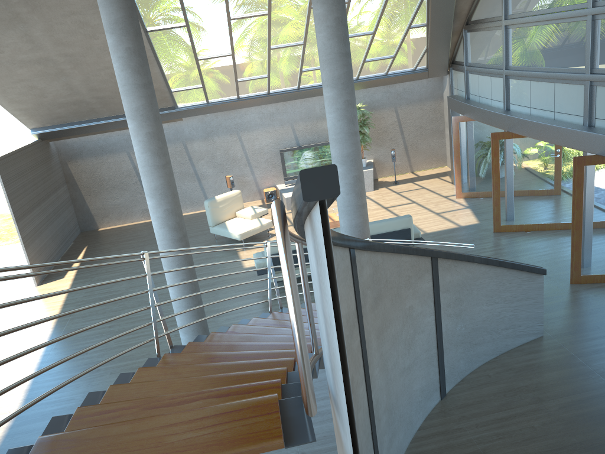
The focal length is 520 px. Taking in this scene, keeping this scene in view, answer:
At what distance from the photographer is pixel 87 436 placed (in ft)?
6.70

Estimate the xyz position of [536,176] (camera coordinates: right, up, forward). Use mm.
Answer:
(4371, 943, 9776)

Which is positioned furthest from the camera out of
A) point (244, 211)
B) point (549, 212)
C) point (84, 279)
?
point (244, 211)

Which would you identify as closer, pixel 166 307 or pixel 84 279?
pixel 166 307

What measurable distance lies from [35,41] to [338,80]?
246 inches

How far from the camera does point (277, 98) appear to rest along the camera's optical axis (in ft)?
43.7

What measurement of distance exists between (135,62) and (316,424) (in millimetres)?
4457

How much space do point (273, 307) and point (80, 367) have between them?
305 cm

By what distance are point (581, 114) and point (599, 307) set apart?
9.36ft

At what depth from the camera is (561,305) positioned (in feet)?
24.4

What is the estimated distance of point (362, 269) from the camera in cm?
407

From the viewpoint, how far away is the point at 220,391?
94.8 inches

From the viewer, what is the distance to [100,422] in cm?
232

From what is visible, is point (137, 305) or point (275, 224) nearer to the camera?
point (275, 224)

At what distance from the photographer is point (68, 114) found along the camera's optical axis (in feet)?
40.0

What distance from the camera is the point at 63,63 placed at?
1011 centimetres

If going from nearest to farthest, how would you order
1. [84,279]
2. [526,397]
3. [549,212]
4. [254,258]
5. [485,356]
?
[254,258]
[526,397]
[485,356]
[549,212]
[84,279]

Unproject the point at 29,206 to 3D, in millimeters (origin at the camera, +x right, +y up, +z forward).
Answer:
(-5976, 446, 11458)

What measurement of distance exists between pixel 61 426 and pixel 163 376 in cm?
74

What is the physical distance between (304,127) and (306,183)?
13.6m

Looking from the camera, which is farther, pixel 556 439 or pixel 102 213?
pixel 102 213

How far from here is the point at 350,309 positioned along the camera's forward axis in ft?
12.2

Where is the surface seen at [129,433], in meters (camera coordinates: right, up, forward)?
(-0.67, -0.80, 2.02)
